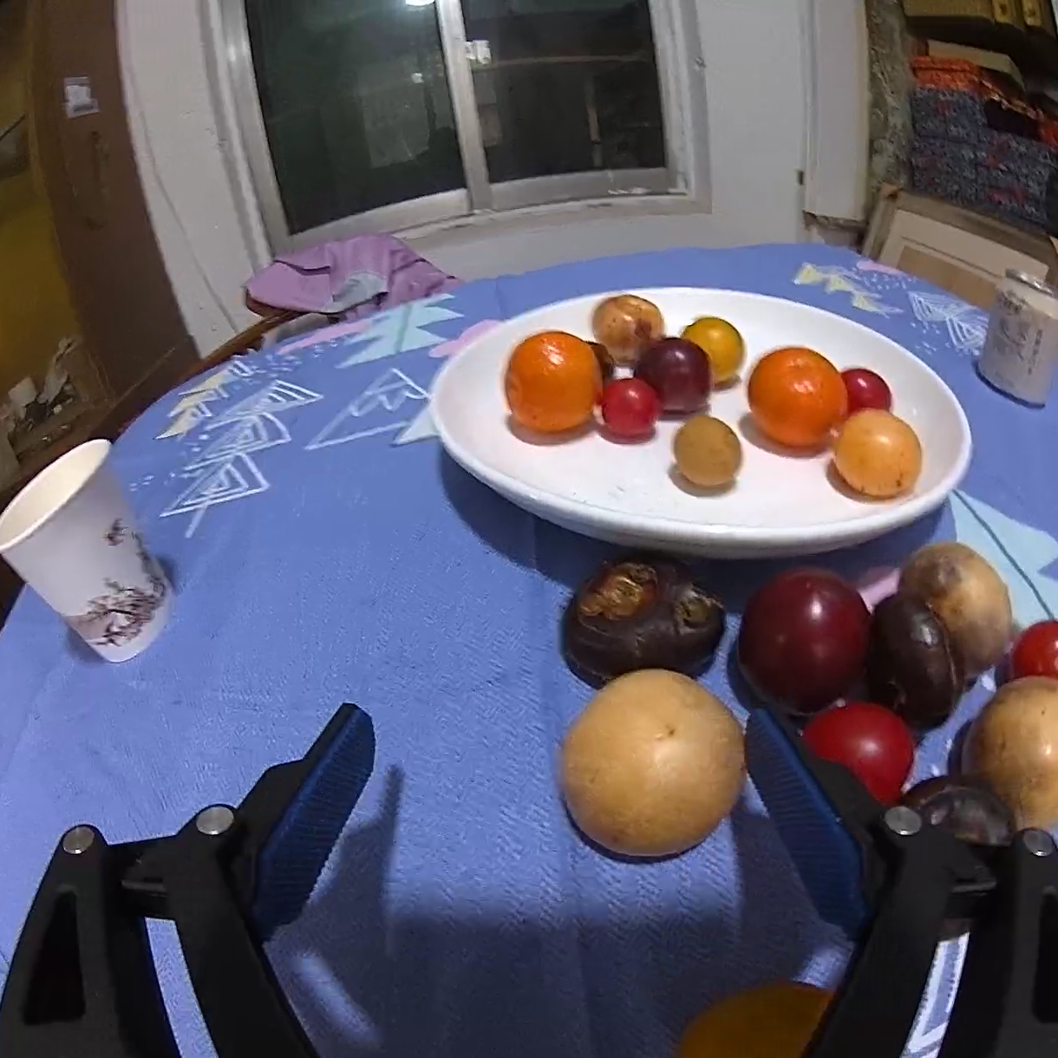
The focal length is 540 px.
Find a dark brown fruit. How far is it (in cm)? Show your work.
Pixel: (641, 612)
Endpoints: (564, 624), (724, 611)
Apparent size = √((724 − 564)² + (624 − 611)²) = 161 px
Physical size ≈ 4.6 cm
Depth = focal length × physical size / apparent size = 540 × 4.6 / 161 = 15.4 cm
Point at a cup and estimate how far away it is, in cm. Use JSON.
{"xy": [115, 597], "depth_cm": 16.7}
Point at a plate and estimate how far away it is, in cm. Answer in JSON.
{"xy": [588, 483], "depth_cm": 21.4}
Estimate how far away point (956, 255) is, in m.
0.84
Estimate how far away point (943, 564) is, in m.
0.13
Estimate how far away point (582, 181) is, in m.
1.12
